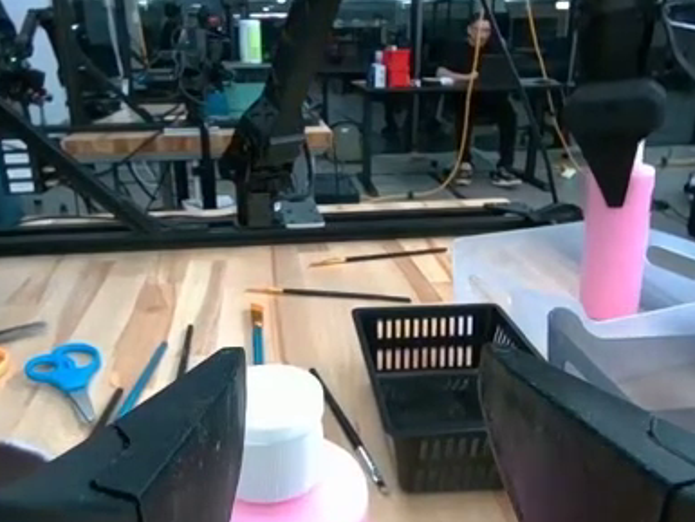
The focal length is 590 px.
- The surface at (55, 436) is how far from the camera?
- 373 millimetres
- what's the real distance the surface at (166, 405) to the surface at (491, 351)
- 56 millimetres
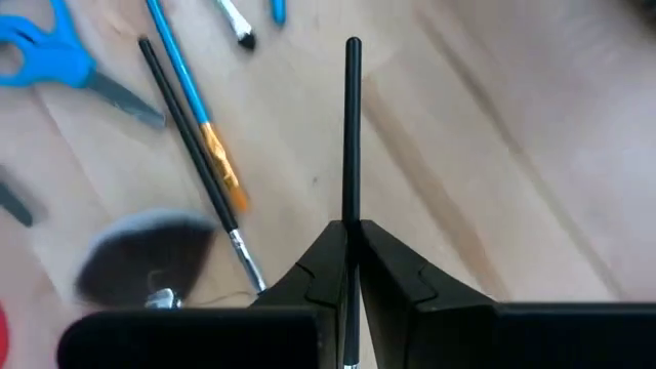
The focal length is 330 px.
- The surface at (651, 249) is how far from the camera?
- 138 millimetres
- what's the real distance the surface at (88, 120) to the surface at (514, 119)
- 203 millimetres
